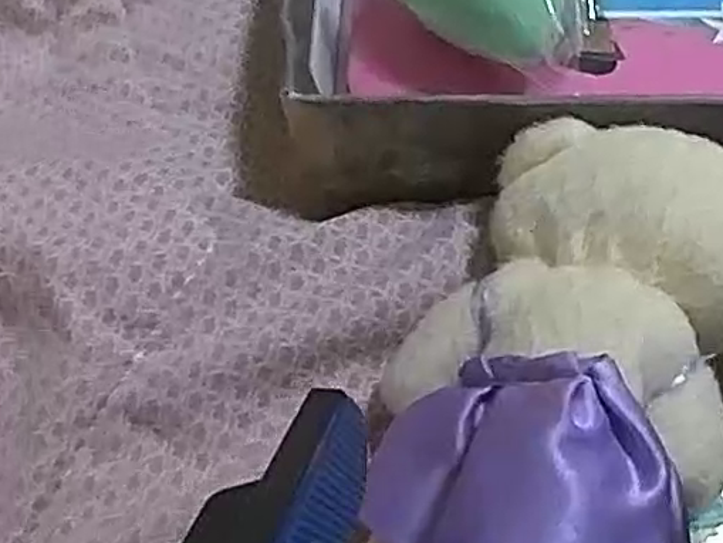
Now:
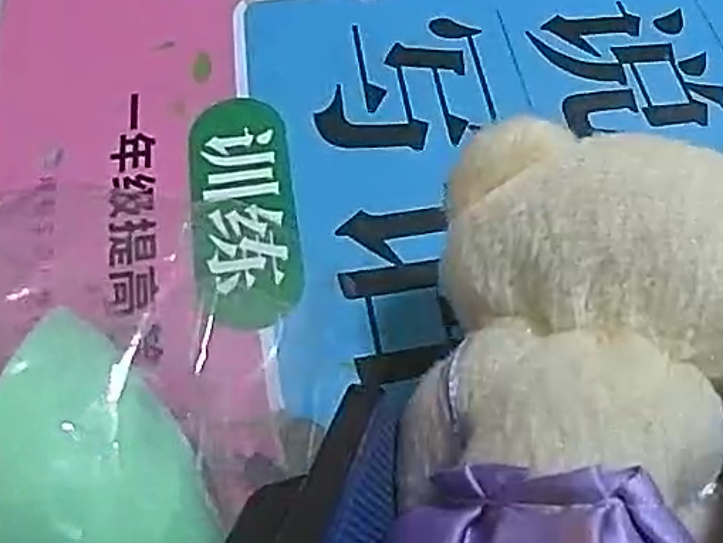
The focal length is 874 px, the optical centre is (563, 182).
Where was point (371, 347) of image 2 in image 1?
out of view
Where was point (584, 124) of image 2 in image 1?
out of view
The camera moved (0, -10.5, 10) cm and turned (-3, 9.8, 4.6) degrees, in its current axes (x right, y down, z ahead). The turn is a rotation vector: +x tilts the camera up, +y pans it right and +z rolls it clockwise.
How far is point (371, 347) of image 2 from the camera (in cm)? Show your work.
In image 1: out of view, so can't triangulate
Depth by eye ≈ 14.4 cm
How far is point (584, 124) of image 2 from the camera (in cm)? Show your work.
In image 1: out of view, so can't triangulate
Depth by eye ≈ 18.0 cm
